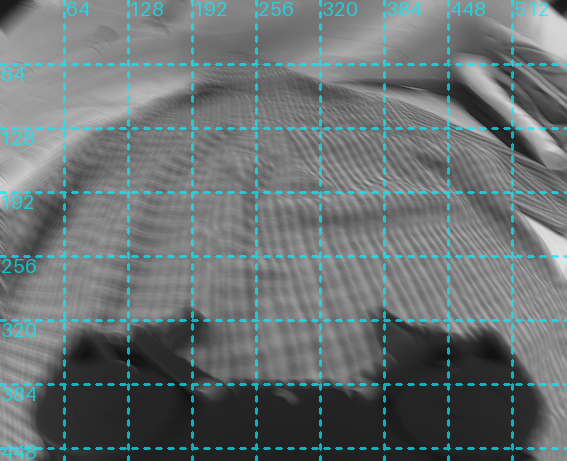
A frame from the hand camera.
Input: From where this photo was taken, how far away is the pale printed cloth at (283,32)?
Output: 35.2 cm
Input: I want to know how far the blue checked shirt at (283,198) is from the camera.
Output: 21.2 cm
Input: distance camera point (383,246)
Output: 19.5 cm
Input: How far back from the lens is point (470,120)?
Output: 42.8 cm
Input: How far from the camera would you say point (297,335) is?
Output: 15.1 cm
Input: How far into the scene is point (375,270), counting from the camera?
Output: 18.2 cm
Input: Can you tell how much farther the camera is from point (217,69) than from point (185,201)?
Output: 14.7 cm
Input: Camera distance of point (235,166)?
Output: 22.8 cm
